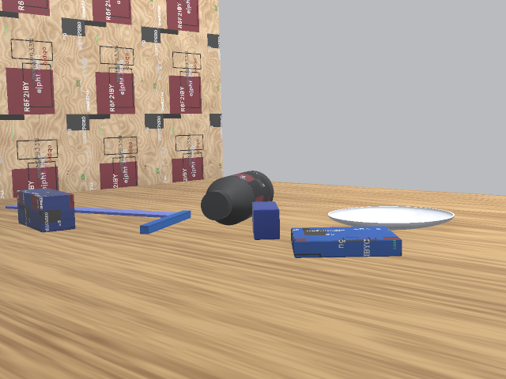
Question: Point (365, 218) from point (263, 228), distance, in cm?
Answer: 15.6

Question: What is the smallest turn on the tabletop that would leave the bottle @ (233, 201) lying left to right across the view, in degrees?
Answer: 73

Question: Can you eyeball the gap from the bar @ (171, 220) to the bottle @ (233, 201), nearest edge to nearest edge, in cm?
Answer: 4.0

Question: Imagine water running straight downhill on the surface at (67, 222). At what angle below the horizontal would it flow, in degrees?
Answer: 90

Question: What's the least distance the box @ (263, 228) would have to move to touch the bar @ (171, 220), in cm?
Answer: 9.6

